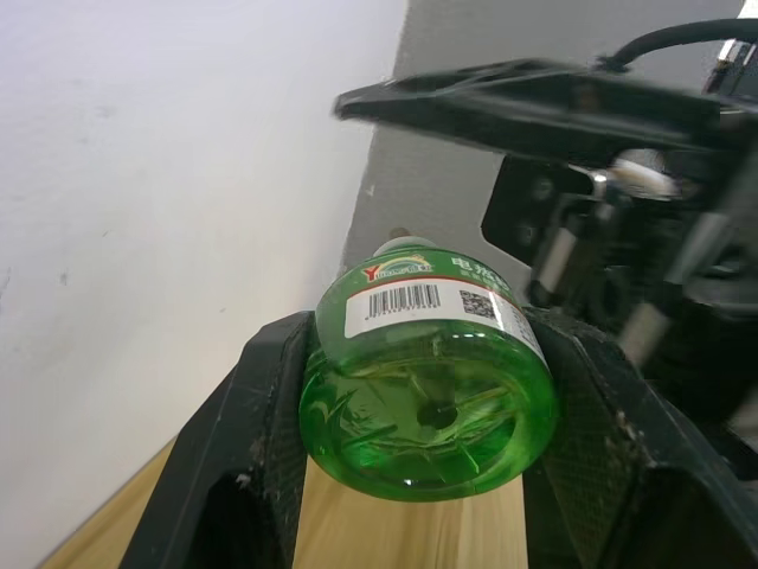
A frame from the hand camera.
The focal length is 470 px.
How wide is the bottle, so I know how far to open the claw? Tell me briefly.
The breadth of the bottle is about 4.1 cm.
